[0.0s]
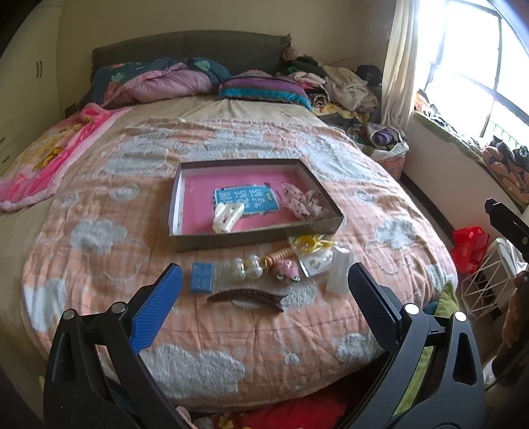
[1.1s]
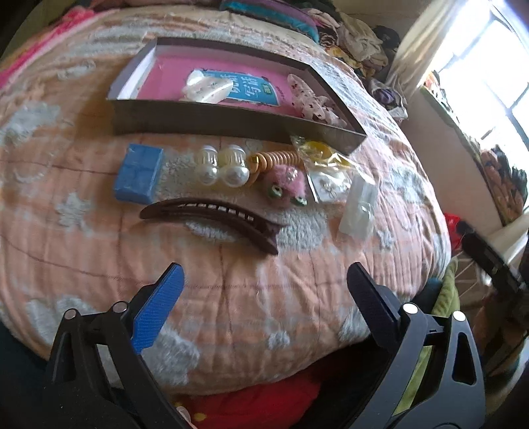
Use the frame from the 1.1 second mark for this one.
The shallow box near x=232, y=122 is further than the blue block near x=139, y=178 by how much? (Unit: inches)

2.2 inches

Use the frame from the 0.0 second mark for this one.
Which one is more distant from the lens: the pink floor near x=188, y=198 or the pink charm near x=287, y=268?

the pink floor

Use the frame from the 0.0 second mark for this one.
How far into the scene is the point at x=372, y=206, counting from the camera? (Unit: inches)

18.3 inches

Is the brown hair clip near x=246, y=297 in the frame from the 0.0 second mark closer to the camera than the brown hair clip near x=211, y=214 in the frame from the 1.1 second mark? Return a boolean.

false

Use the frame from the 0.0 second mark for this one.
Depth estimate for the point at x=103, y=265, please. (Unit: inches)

9.8 inches

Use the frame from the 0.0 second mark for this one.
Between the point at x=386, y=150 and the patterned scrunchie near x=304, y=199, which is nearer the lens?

the patterned scrunchie near x=304, y=199

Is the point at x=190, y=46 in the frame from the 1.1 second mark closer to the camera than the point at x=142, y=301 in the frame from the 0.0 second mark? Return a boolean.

false

